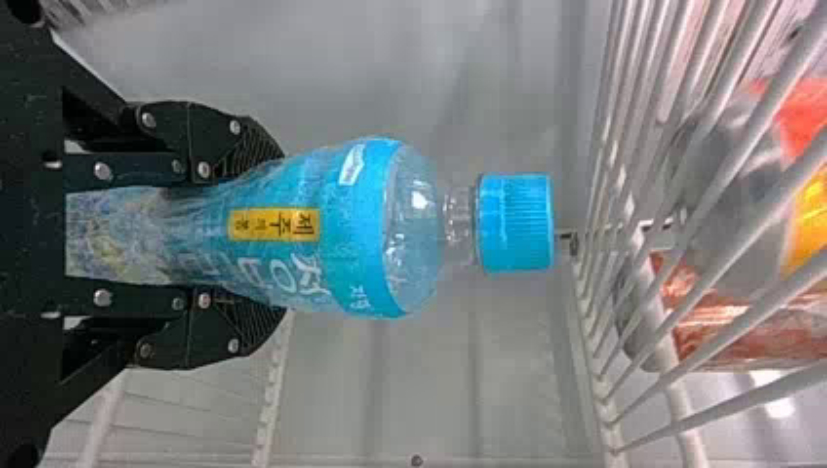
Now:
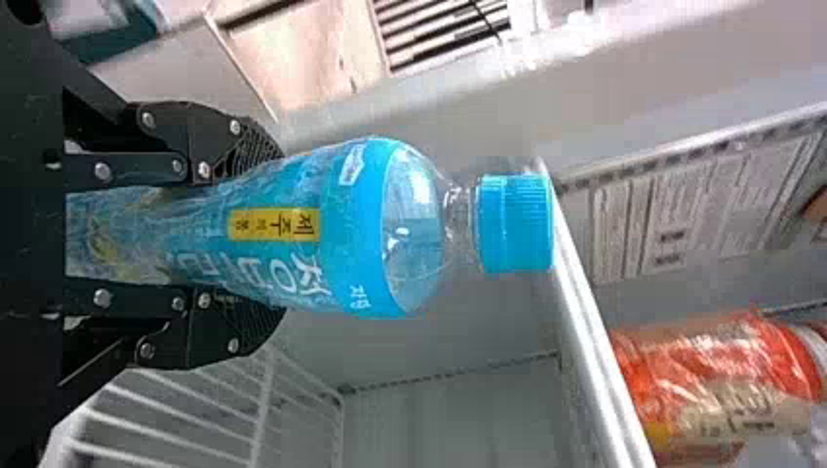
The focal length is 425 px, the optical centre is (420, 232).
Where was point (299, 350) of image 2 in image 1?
hidden
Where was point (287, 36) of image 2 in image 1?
out of view
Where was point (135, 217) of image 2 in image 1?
moved
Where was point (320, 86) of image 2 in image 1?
out of view
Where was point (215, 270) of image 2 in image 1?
moved
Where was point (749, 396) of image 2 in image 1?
out of view
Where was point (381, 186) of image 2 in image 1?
moved
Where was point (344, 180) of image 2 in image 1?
moved
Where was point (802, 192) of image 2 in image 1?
out of view
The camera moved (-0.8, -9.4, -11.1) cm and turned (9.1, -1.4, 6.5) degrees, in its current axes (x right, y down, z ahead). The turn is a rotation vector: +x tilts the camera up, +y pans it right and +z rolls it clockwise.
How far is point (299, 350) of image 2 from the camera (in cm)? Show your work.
Match in image 1: hidden, so can't triangulate
Depth ≈ 44.8 cm
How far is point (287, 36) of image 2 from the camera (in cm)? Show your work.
Match in image 1: out of view, so can't triangulate
Depth ≈ 135.6 cm
